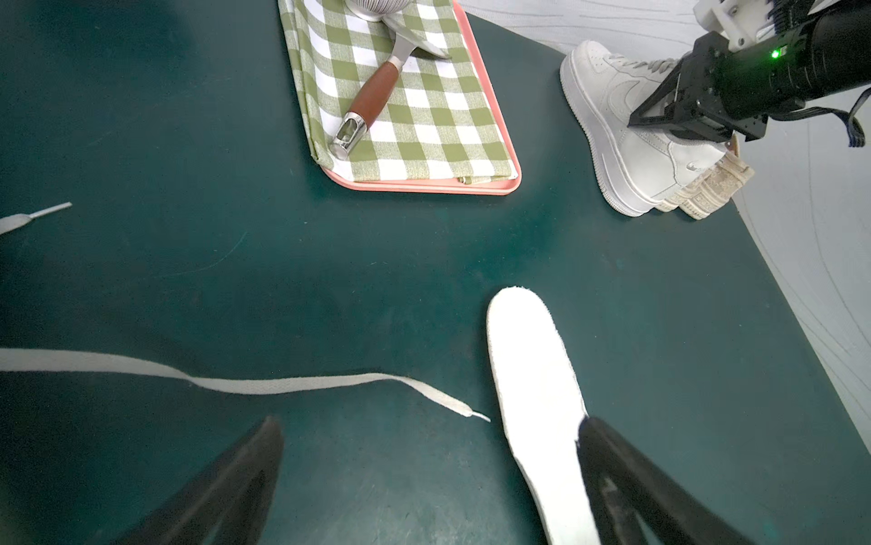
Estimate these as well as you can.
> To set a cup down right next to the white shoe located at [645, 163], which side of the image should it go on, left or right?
Right
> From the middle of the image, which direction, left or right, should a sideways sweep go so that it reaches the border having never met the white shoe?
Left
